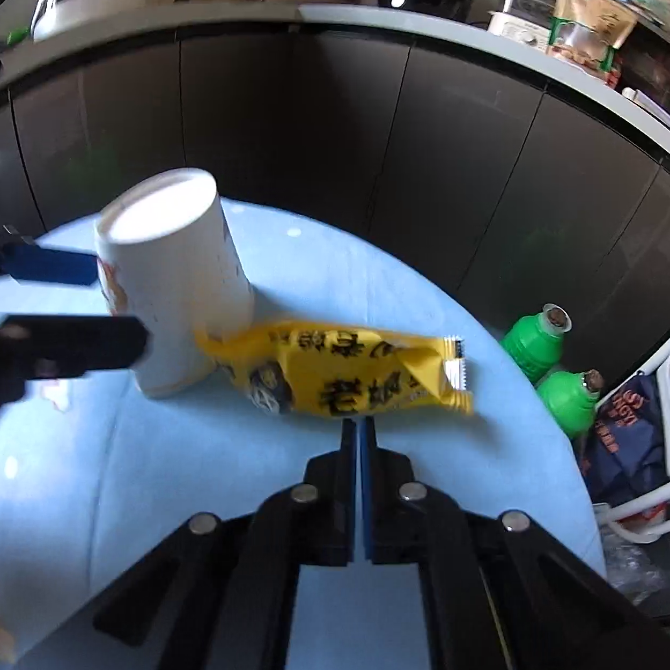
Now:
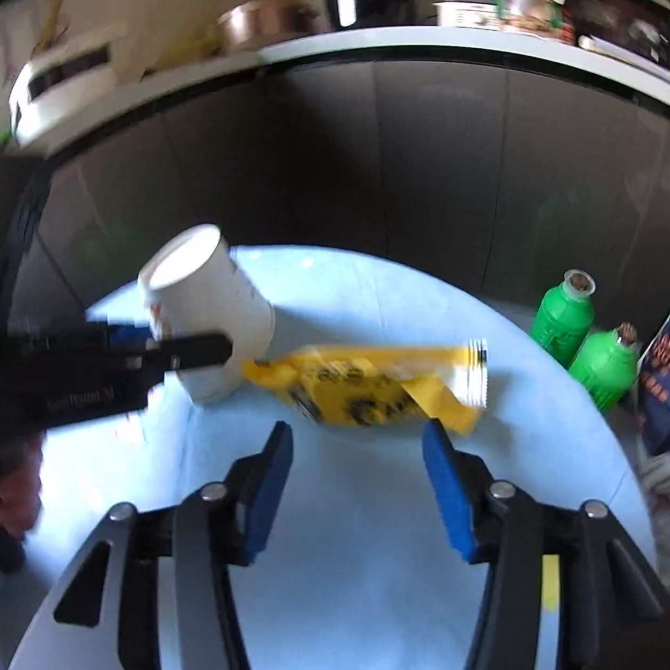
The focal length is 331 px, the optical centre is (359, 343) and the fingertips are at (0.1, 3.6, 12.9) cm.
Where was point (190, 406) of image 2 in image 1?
[128, 380]
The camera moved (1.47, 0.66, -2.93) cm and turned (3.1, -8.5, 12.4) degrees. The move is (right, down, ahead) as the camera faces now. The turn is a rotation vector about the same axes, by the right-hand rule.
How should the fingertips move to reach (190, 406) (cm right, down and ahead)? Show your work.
In image 1: (128, 380)
Lens distortion: too large to triangulate
Depth ≈ 17.0 cm
Right of the camera ≈ -9.7 cm
Down from the camera ≈ 3.6 cm
From the fingertips = (right, down, depth) - fingertips = (-9.7, 3.6, 17.0) - (0.1, 3.6, 12.9) = (-9.8, 0.0, 4.1) cm
Between the fingers? no
